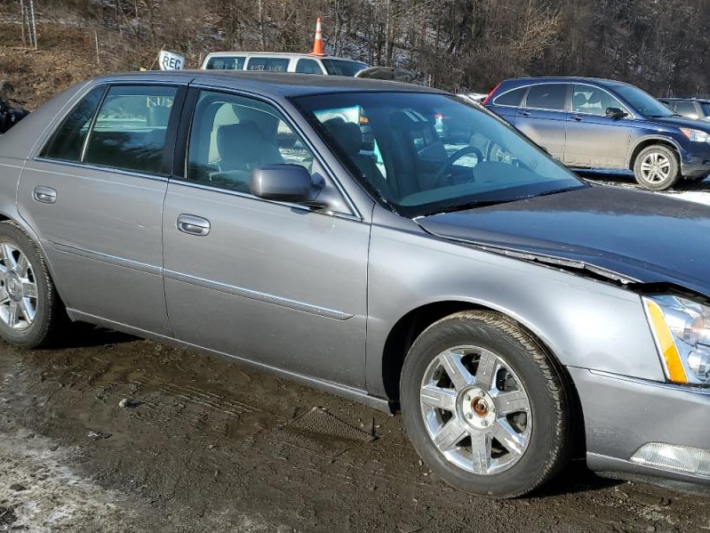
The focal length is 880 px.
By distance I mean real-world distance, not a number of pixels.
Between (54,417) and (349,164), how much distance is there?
186 cm

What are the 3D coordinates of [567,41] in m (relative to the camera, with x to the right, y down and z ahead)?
(12.24, -12.91, 50.38)

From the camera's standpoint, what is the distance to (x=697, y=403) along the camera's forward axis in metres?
2.85

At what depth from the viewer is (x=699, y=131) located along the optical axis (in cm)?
1320

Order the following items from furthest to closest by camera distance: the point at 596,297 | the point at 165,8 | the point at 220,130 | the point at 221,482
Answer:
1. the point at 165,8
2. the point at 220,130
3. the point at 221,482
4. the point at 596,297

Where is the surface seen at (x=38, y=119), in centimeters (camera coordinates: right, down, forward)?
(-178, -82, 517)

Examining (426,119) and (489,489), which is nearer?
(489,489)

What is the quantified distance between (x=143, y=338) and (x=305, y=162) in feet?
4.96

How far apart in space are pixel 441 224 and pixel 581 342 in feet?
2.67

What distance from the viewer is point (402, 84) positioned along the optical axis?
4.75 m

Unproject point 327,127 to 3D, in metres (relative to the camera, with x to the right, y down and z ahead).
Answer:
(-0.12, -0.62, 3.98)

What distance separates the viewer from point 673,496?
11.3 ft

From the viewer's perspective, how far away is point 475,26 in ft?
150

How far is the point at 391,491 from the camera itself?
3.47 meters

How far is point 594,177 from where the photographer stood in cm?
1537

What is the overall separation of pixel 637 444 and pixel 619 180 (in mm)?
12455

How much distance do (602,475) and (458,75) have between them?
42475mm

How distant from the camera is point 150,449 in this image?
3.88 meters

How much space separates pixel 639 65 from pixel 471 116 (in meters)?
57.8

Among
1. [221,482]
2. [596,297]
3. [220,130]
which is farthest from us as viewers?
[220,130]

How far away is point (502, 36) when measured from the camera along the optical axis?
46406 millimetres

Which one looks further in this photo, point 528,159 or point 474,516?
point 528,159

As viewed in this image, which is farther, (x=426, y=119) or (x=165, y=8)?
(x=165, y=8)
